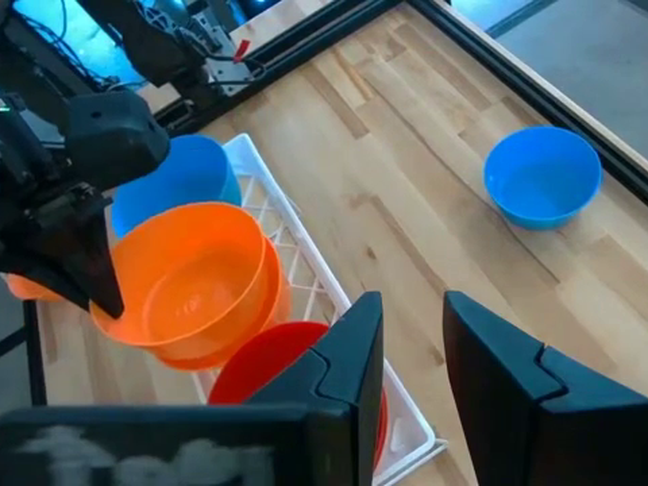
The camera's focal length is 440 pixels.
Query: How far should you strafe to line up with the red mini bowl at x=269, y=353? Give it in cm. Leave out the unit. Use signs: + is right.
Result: -8.7
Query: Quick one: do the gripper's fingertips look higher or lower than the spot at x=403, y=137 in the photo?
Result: lower
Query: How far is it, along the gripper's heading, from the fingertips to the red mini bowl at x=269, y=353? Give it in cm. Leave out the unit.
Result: 16.0
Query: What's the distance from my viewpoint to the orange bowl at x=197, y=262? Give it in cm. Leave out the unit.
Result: 34.0
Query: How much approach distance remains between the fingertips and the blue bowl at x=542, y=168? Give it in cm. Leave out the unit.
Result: 40.8
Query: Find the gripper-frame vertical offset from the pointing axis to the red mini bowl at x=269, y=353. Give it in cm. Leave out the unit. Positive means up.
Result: -12.3
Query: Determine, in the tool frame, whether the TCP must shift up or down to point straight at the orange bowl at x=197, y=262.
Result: down
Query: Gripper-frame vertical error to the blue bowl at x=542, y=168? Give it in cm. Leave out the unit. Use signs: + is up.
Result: -4.4
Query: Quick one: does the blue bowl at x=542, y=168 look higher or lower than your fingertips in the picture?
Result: higher
